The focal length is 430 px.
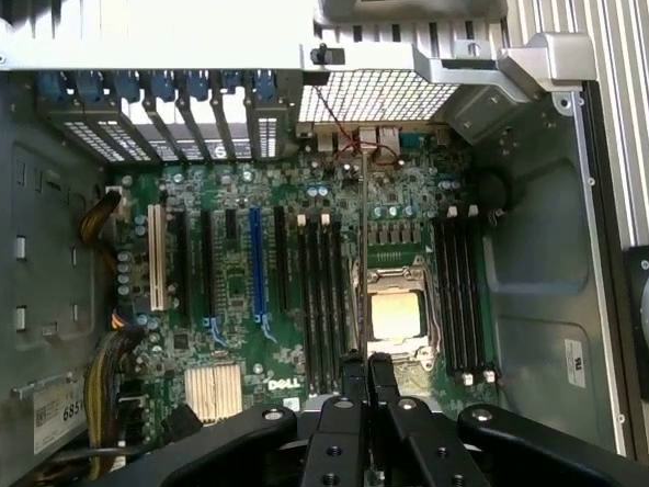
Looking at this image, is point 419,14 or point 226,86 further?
point 419,14

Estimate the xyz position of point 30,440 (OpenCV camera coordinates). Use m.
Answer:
(-0.164, 0.110, 0.239)

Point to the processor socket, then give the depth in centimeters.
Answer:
(398, 314), 37.6 centimeters

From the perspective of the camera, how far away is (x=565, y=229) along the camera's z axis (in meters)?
0.28

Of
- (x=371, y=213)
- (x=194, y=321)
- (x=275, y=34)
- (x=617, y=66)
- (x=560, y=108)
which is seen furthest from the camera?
(x=617, y=66)

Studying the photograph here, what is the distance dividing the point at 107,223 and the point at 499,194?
12.96 inches

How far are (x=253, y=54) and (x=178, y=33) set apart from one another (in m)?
0.21

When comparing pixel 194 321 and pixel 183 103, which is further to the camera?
pixel 194 321

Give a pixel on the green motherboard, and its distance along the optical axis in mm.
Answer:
[245, 342], 365 mm

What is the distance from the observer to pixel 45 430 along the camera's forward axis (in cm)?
25.6

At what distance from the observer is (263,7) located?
421mm

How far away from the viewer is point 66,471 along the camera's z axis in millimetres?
300

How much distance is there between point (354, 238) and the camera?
0.39 m

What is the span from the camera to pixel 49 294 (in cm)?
26.5

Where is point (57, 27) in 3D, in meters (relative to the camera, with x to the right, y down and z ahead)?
(-0.239, -0.193, 0.389)

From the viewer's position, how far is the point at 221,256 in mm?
371

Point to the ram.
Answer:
[362,255]

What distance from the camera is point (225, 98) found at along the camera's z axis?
276mm

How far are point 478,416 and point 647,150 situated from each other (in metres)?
0.49

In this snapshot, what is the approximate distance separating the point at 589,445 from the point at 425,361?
301 mm
